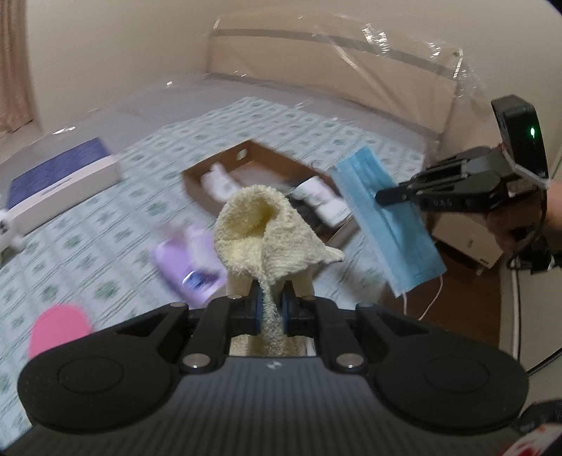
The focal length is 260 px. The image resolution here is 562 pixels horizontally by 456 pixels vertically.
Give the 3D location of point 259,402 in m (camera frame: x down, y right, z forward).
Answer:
(0.037, -0.003, 0.044)

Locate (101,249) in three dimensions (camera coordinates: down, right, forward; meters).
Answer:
(0.055, -0.343, 0.440)

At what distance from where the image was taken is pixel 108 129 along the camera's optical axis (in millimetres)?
877

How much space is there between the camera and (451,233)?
3.563 feet

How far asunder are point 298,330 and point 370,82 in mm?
1393

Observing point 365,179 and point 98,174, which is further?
point 98,174

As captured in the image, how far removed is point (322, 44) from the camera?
117.9 cm

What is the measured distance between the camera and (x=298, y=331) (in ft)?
0.30

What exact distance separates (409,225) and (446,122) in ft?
3.78

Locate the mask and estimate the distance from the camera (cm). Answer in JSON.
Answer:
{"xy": [383, 218], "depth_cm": 28.4}

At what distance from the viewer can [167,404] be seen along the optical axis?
41 mm

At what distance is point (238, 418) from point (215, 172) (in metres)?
0.55

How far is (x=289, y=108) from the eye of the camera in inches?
42.57

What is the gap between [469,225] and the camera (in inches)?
39.43

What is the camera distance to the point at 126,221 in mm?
501

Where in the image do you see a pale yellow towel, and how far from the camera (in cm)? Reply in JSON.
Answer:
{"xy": [267, 232], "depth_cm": 13.3}

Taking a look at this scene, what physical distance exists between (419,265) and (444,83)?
3.851ft

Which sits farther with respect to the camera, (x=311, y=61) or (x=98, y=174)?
(x=311, y=61)

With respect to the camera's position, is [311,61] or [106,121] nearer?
[106,121]

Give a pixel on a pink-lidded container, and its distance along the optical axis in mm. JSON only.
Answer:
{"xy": [60, 327], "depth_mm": 193}
